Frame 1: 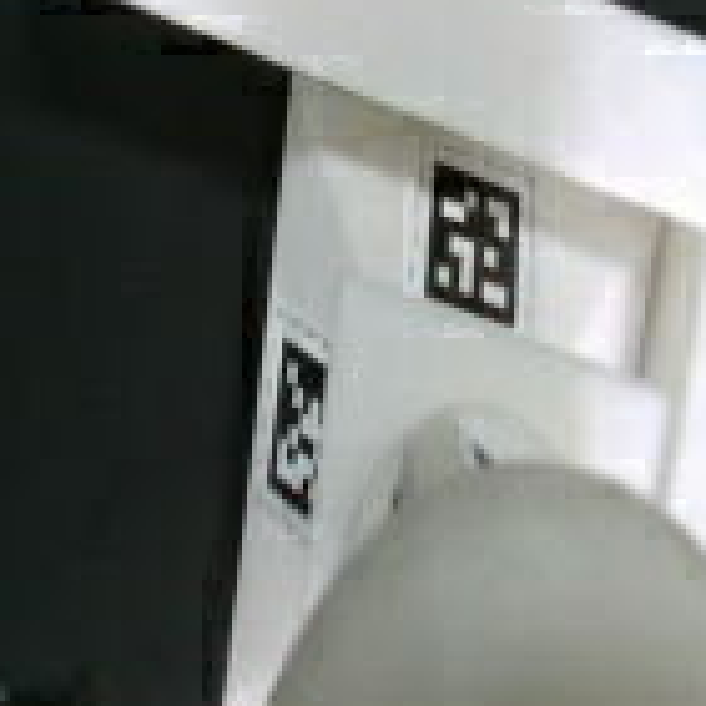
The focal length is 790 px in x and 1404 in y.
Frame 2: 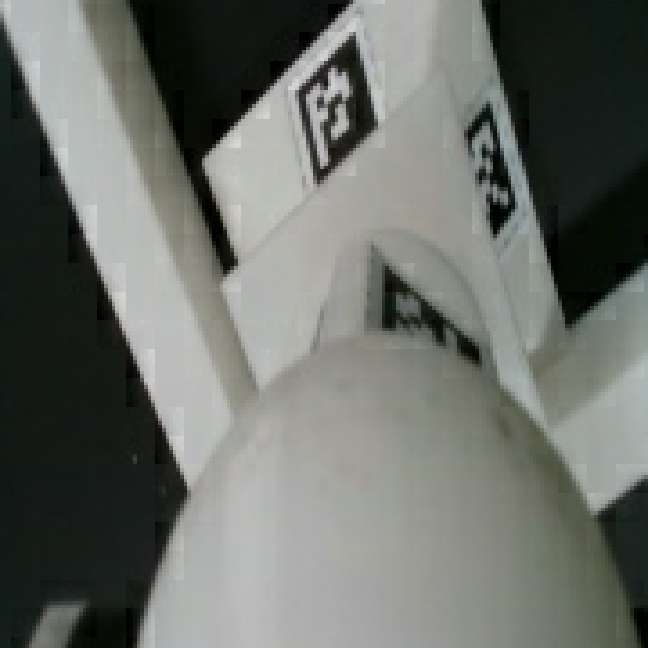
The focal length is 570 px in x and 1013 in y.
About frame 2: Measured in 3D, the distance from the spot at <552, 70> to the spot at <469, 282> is 7.4 centimeters.
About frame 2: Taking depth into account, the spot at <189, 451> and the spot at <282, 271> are 6.0 centimeters apart.
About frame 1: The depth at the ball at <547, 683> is 6.8 centimeters.
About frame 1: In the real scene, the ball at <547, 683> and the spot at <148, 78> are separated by 14.5 centimeters, point to point.
